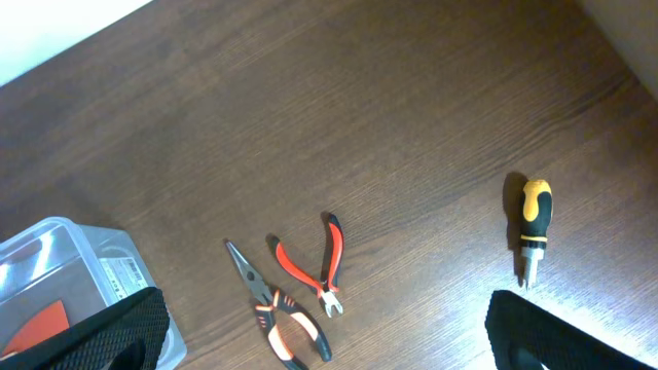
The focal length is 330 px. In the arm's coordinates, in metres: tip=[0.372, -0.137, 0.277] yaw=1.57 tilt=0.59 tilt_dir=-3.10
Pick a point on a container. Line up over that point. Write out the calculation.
Container: pixel (72, 262)
Spot straight below the gripper: (333, 256)
Offset right in the image ≈ -0.303 m
Offset up in the image ≈ -0.012 m
Image right, in the arm's axes = (cos(yaw), sin(yaw)) = (cos(1.57), sin(1.57)) = (0.001, 1.000)
Image up, in the arm's axes = (-sin(yaw), cos(yaw)) = (-1.000, 0.001)
Move = offset right · image right + offset up · image up = -0.303 · (0.001, 1.000) + (-0.012) · (-1.000, 0.001) = (0.012, -0.303) m
Goal = tip + move = (0.372, -0.137) + (0.012, -0.303) = (0.384, -0.440) m
Distance to move = √(0.012² + (-0.303)²) = 0.303 m
Lined up before the move (within 0.02 m)? 0.303 ≥ 0.02, so no
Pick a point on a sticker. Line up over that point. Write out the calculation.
Sticker: pixel (126, 279)
Spot straight below the gripper: (333, 256)
Offset right in the image ≈ -0.201 m
Offset up in the image ≈ -0.022 m
Image right, in the arm's axes = (cos(yaw), sin(yaw)) = (cos(1.57), sin(1.57)) = (0.001, 1.000)
Image up, in the arm's axes = (-sin(yaw), cos(yaw)) = (-1.000, 0.001)
Move = offset right · image right + offset up · image up = -0.201 · (0.001, 1.000) + (-0.022) · (-1.000, 0.001) = (0.022, -0.201) m
Goal = tip + move = (0.372, -0.137) + (0.022, -0.201) = (0.394, -0.338) m
Distance to move = √(0.022² + (-0.201)²) = 0.202 m
Lined up before the move (within 0.02 m)? 0.202 ≥ 0.02, so no
